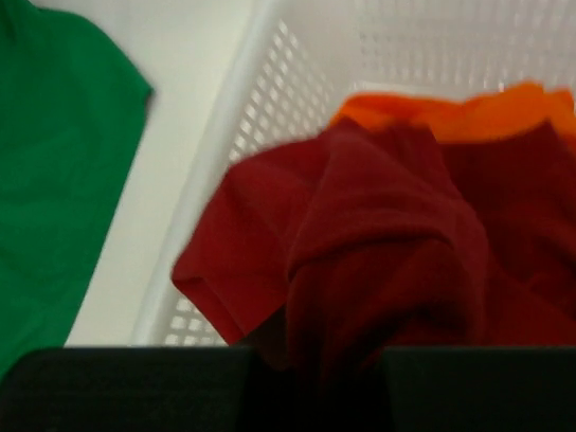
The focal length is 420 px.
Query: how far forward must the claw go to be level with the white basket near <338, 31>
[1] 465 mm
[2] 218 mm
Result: 2
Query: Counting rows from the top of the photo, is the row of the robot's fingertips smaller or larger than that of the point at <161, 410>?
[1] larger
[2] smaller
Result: 2
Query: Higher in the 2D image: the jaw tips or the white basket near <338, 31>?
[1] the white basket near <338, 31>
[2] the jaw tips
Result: 1
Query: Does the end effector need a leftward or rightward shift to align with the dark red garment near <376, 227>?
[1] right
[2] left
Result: 1
